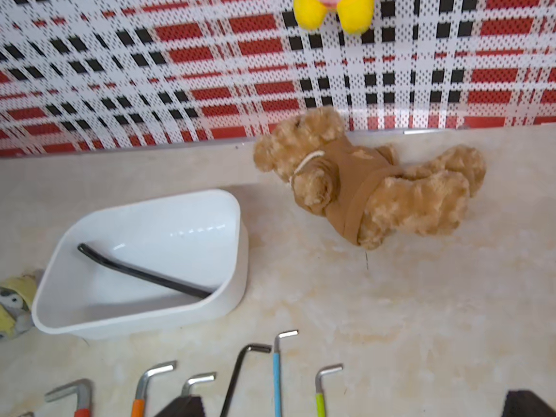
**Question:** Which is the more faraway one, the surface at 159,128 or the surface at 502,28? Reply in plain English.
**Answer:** Depth comparison of the surface at 159,128 and the surface at 502,28: the farther is the surface at 159,128.

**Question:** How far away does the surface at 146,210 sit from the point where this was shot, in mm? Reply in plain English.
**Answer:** In this image, the depth of the surface at 146,210 is roughly 512 millimeters.

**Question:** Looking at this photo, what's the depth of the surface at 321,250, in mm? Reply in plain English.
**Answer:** In camera coordinates, the surface at 321,250 has a depth of 466 millimeters.

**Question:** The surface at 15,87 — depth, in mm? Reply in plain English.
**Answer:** Measured from the camera, the surface at 15,87 is 683 millimeters away.

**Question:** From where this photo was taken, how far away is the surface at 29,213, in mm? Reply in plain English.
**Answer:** Along the camera's viewing axis, the surface at 29,213 is 700 millimeters out.

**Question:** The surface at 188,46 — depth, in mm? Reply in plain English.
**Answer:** The depth at the surface at 188,46 is 558 millimeters.

